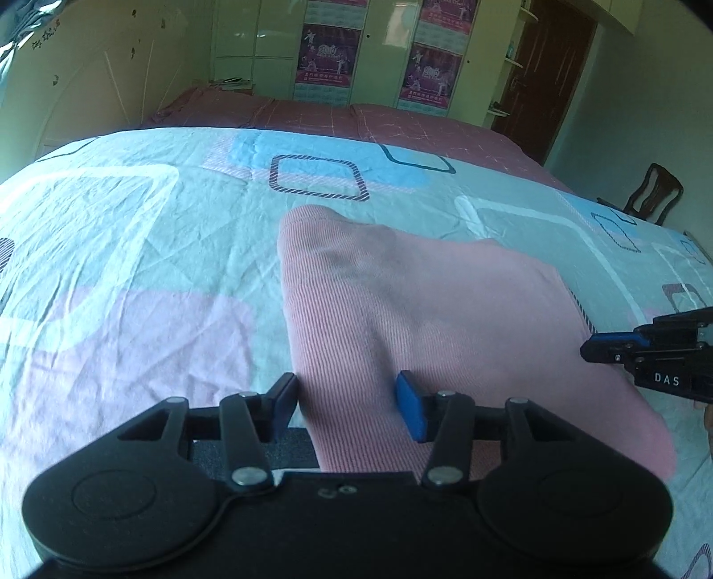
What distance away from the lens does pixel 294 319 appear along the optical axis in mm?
170

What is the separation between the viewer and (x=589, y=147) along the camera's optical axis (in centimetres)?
235.9

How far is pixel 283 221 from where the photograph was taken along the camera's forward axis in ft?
0.759

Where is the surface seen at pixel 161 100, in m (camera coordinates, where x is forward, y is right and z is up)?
(1.073, -0.819, 0.870)

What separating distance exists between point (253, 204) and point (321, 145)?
192 mm

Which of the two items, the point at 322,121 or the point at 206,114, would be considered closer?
the point at 206,114

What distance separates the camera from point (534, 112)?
2.510 metres

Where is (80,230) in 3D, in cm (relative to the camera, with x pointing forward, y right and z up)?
(21.3, -23.4, 6.2)

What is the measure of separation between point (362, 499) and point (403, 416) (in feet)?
0.267

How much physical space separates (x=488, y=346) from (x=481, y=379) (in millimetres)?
26

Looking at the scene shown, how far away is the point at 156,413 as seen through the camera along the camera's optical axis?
7.9 cm

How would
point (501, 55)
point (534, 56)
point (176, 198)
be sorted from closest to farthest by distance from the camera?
point (176, 198) < point (501, 55) < point (534, 56)

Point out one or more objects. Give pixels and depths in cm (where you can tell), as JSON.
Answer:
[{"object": "pink ribbed garment", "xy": [401, 321], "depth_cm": 17.5}, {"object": "wooden chair", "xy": [655, 192]}, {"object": "pink sheet", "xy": [357, 120], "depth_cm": 140.5}, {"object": "patterned bedsheet", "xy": [134, 250], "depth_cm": 21.5}]

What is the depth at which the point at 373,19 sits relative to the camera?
158.9 cm

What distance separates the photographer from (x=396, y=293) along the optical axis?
0.193 m

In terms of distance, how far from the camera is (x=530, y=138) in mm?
2724

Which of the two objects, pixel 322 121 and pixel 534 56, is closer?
pixel 322 121

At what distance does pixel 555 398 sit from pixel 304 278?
16.9 cm
